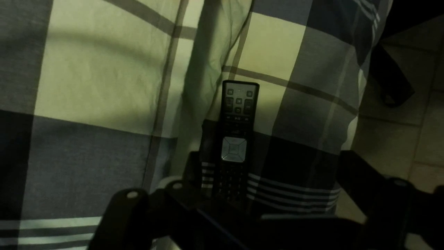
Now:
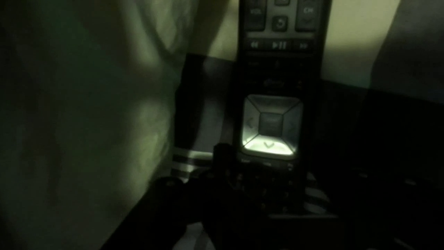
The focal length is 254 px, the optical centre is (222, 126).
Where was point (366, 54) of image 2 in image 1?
[270, 122]
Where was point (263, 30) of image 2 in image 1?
[231, 111]
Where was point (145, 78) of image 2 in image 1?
[192, 130]
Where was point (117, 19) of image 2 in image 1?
[188, 112]
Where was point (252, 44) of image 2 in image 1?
[227, 117]
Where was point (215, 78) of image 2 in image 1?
[211, 129]
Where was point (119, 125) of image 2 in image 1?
[183, 147]
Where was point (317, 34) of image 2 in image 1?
[252, 115]
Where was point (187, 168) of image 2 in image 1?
hidden
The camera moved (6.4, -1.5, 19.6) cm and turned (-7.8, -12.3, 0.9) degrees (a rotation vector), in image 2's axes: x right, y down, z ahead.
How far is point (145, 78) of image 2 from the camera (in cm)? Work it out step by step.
Match in image 1: (192, 130)
Lens distortion: small
Corrected for the turn = (192, 130) rotated by (7.8, 12.3, -0.9) degrees = (247, 95)
Parallax in x = 247 - 145 = 102 px
Pixels from centre = 247 - 222 = 25 px
Depth = (focal length * move right - pixels from centre * move ahead) / parallax = (254 * 6.4 - 25 * 19.6) / 102 = (1625.6 - 490) / 102 = 1135.6 / 102 = 11.1 cm
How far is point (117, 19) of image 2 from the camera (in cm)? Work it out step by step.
Match in image 1: (188, 112)
Lens distortion: small
Corrected for the turn = (188, 112) rotated by (7.8, 12.3, -0.9) degrees = (242, 77)
Parallax in x = 242 - 117 = 125 px
Pixels from centre = 242 - 222 = 20 px
Depth = (focal length * move right - pixels from centre * move ahead) / parallax = (254 * 6.4 - 20 * 19.6) / 125 = (1625.6 - 392) / 125 = 1233.6 / 125 = 9.9 cm
